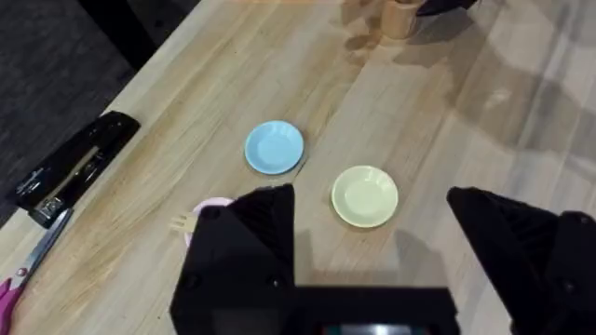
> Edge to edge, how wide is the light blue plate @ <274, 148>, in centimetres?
My estimate is 8.0 centimetres.
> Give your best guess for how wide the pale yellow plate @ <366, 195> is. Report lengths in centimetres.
8.1 centimetres or so.
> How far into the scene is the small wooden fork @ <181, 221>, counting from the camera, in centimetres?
It's 43.6 centimetres away.
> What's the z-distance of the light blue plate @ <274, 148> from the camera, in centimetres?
The depth is 45.9 centimetres.
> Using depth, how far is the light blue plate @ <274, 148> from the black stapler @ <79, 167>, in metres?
My estimate is 0.262 metres.
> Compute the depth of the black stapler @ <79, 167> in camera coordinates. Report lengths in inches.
About 17.9 inches from the camera.
